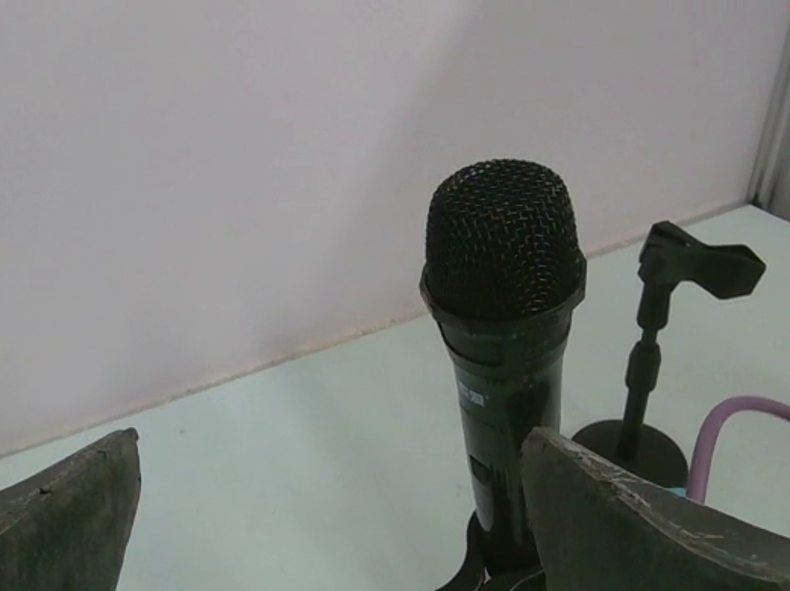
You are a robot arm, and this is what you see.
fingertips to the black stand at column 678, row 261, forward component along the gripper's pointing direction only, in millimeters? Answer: Around 267 mm forward.
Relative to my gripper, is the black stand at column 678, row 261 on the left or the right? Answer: Confirmed: right.
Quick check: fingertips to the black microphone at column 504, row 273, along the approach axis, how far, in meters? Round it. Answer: 0.06 m more.
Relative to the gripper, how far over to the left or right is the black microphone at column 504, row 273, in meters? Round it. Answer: 0.05 m to the right, roughly.
